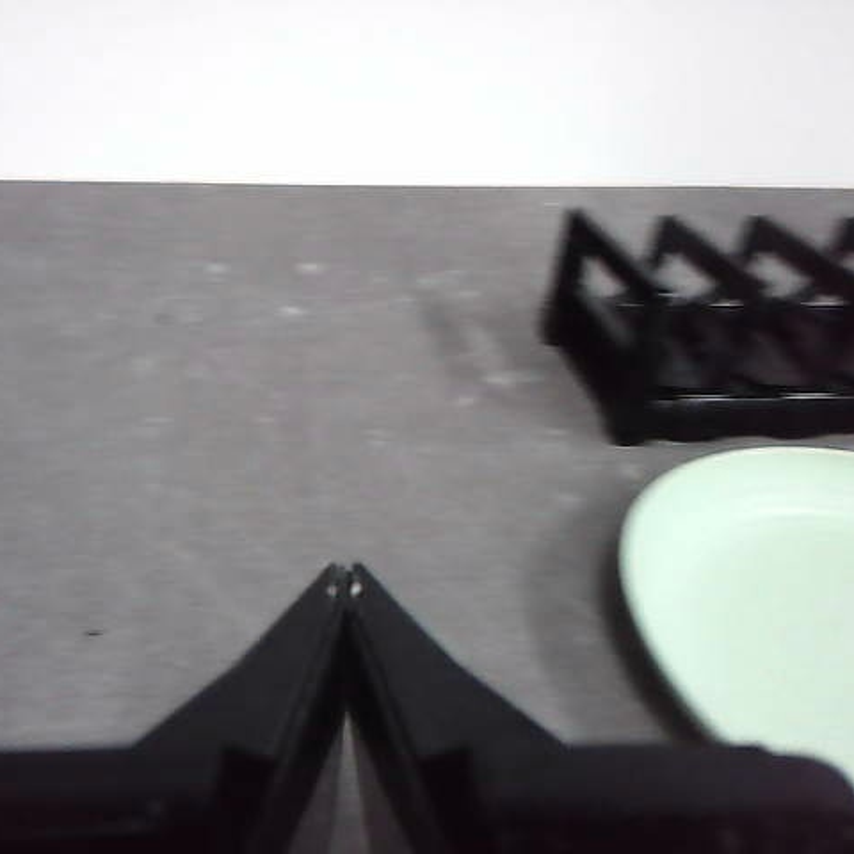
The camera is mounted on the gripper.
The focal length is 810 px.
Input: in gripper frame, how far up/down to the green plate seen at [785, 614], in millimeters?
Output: down: 94 millimeters
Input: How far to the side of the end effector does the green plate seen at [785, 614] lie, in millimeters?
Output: right: 159 millimeters
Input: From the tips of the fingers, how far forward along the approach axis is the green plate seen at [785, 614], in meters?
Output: approximately 0.135 meters
